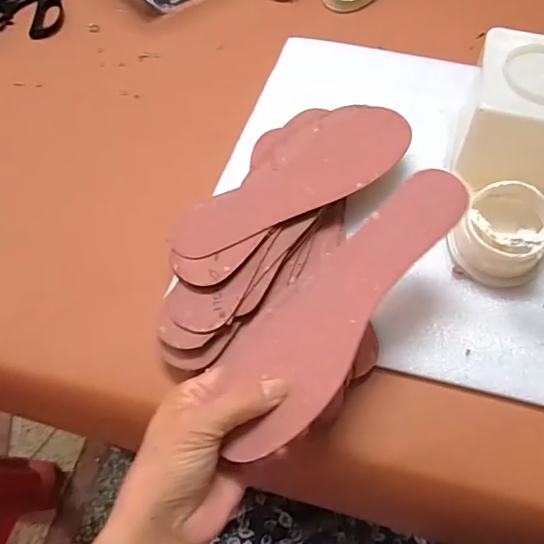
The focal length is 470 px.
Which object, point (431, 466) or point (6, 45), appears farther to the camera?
point (6, 45)

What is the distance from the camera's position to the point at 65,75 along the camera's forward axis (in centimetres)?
58.0

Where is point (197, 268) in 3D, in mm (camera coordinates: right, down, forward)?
(-55, -5, 376)

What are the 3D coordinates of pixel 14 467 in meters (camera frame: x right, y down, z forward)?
(-0.497, 0.379, 1.064)

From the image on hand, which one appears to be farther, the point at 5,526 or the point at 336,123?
the point at 5,526

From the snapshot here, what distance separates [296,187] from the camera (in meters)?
0.40

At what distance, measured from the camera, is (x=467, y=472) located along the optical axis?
35.4 cm

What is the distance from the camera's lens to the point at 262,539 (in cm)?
46.4

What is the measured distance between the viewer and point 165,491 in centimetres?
26.5

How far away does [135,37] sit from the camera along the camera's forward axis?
59.9 centimetres

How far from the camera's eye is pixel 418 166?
1.453 ft

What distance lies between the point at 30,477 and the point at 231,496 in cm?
93.2

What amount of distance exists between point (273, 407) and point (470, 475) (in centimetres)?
17.8

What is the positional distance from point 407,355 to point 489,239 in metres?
0.12

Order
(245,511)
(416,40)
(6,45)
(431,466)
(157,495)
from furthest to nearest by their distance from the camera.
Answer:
1. (6,45)
2. (416,40)
3. (245,511)
4. (431,466)
5. (157,495)

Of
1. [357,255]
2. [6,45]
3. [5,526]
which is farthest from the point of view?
[5,526]

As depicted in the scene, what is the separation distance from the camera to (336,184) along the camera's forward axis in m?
0.40

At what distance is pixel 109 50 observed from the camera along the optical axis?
23.39 inches

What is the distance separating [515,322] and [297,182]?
0.22 metres

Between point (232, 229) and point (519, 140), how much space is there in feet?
0.78

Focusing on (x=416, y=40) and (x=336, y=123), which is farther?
(x=416, y=40)

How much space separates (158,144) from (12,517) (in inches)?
33.06

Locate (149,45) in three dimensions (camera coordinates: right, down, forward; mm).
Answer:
(-150, -285, 590)
